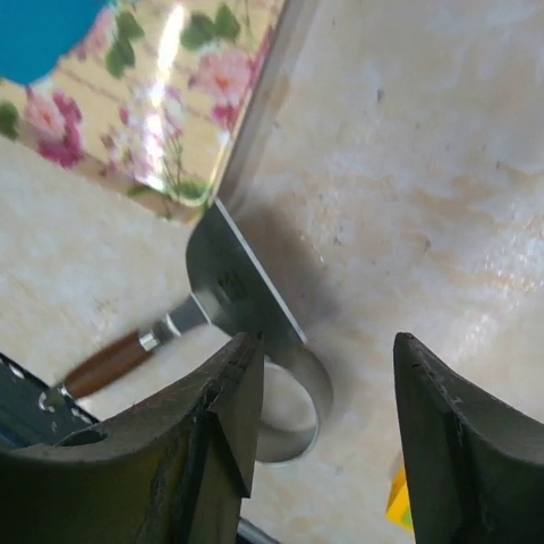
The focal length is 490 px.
The forward offset of the blue dough from the gripper's fingertips along the tool axis is 22.4 cm.
To grasp the blue dough, the jaws have to slide left.
